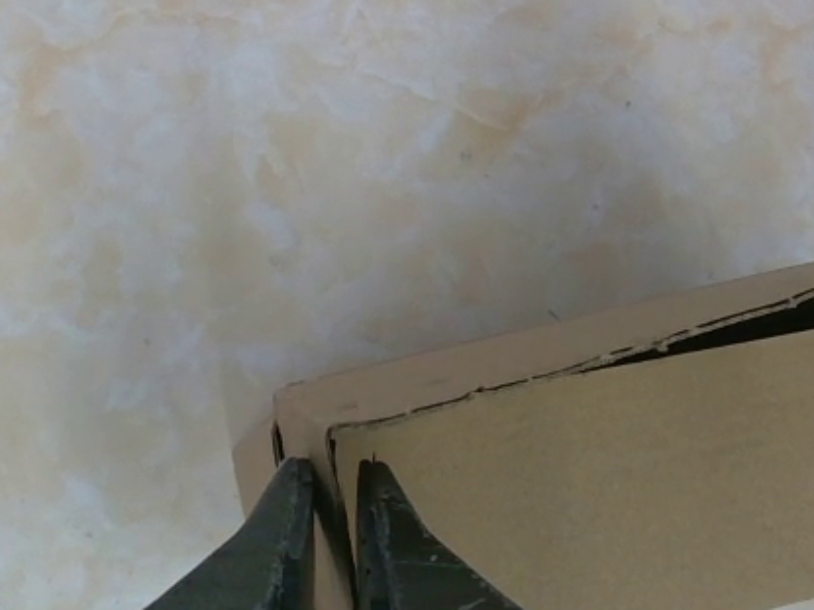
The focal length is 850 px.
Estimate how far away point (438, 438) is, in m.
0.172
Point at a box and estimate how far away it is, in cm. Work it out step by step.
Position in the image: (691, 459)
Opposite edges: (686, 292), (763, 608)
Size in pixels = √((763 − 686)² + (608 − 292)²) = 325 px
Actual size ≈ 7.5 cm
Depth = focal length × actual size / size in pixels = 850 × 7.5 / 325 = 19.6 cm
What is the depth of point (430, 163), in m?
0.379
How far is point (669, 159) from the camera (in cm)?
40.4
